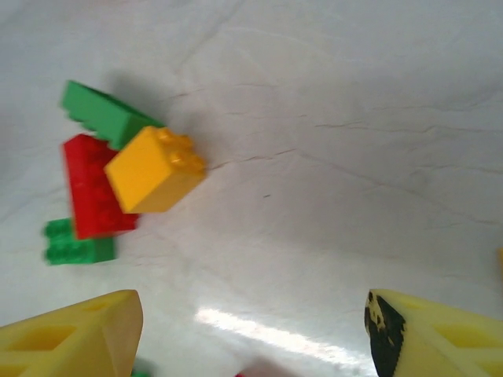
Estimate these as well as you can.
Is it false or true that the small green lego seen at x=65, y=250 lies on the side of the yellow brick seen at x=158, y=168 opposite the left? false
If the picture were rotated 270 degrees clockwise, would the small green lego seen at x=65, y=250 appear above or below the yellow brick seen at x=158, y=168? below
If the image were flipped top to bottom before planning, on which side, right or left, would the green brick seen at x=115, y=122 appear? left
Which border of the image, left or right, is nearer to the green brick seen at x=115, y=122? left
